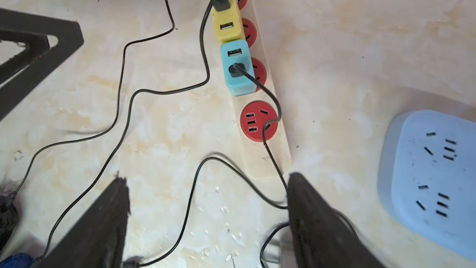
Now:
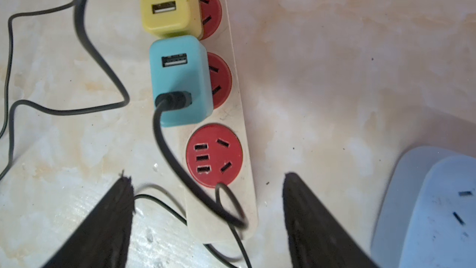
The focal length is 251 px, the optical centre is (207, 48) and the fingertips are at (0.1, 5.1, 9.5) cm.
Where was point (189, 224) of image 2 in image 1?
[246, 170]
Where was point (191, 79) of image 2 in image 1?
[245, 61]
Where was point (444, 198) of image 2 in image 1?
[417, 138]
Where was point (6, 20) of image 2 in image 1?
[114, 50]
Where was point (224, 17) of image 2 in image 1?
[258, 36]
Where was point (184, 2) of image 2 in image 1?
[237, 22]
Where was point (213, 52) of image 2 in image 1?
[253, 56]
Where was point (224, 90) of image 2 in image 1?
[262, 79]
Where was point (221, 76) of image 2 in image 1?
[260, 71]
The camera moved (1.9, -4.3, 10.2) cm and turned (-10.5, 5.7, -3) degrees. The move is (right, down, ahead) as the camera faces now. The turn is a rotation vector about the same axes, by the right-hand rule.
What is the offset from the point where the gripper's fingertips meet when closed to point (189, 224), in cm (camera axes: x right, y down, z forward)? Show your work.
Same point in image 1: (246, 170)
Lens distortion: small
With the camera's turn undone = (246, 170) rotated by (10.5, -5.7, 3) degrees = (214, 118)
Parallax in y = 118 - 224 = -106 px
Pixels from centre = 118 - 48 = 70 px
Depth = (focal length × move down - pixels from centre × move ahead) / parallax = (251 × (-4.3) - 70 × 10.2) / (-106) = (-1079.3 - 714) / (-106) = -1793.3 / (-106) = 16.9 cm
Right of the camera ≈ -1.2 cm
Down from the camera ≈ 11.0 cm
Offset = (right, down, depth) - fingertips = (-1.2, 11.0, 16.9) - (0.1, 5.1, 9.5) = (-1.3, 5.9, 7.4) cm
Would the fingertips close on that exact spot? no
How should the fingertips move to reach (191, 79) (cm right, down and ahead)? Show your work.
Same point in image 1: (245, 61)
Lens distortion: small
With the camera's turn undone = (245, 61) rotated by (10.5, -5.7, 3) degrees = (220, 16)
Parallax in y = 16 - 79 = -63 px
Pixels from centre = 16 - 48 = -32 px
Depth = (focal length × move down - pixels from centre × move ahead) / parallax = (251 × (-4.3) - (-32) × 10.2) / (-63) = (-1079.3 - (-326.4)) / (-63) = -752.9 / (-63) = 12.0 cm
Right of the camera = (x - centre x) × depth / focal length = (191 - 207) × 12.0 / 251 = -0.8 cm
Down from the camera = (y - centre y) × depth / focal length = (79 - 48) × 12.0 / 251 = 1.5 cm
Offset = (right, down, depth) - fingertips = (-0.8, 1.5, 12.0) - (0.1, 5.1, 9.5) = (-0.9, -3.6, 2.5) cm
Would the fingertips close on that exact spot? no
